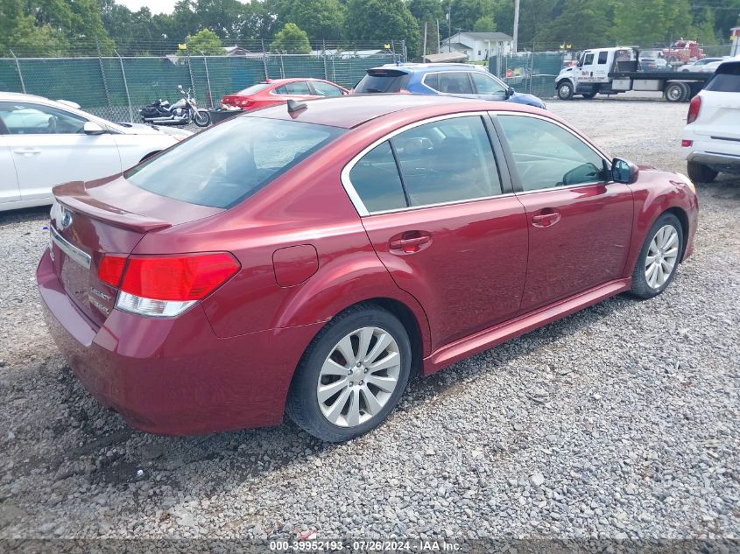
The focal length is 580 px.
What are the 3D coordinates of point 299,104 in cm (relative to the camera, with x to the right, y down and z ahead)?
(-42, -102, 340)

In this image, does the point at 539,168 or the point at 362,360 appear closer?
the point at 362,360

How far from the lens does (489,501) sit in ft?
8.39

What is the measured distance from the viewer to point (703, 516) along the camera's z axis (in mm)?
2465

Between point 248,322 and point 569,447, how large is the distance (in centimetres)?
173

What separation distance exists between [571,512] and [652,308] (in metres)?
2.50

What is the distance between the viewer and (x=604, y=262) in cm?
404

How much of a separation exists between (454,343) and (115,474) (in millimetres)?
1852

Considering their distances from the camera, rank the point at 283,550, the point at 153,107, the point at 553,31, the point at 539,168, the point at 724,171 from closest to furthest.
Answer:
the point at 283,550 < the point at 539,168 < the point at 724,171 < the point at 153,107 < the point at 553,31

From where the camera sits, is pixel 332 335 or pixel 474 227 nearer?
pixel 332 335

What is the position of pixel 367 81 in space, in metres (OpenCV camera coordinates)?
(-0.06, -4.30, 12.69)

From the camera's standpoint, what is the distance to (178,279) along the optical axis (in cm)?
227

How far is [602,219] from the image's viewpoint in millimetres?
3863

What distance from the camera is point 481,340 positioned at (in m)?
3.38

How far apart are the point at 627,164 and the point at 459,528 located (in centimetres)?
275

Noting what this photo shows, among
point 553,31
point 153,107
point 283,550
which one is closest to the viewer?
point 283,550

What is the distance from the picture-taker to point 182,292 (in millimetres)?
2273

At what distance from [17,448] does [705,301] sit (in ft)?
15.7

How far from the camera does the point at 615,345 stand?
3.93 meters

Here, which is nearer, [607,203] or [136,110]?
[607,203]

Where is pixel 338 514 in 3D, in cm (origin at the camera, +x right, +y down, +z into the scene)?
(-14, 102, 248)

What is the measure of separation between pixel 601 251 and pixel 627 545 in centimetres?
213

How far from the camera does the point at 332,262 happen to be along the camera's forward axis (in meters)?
2.58
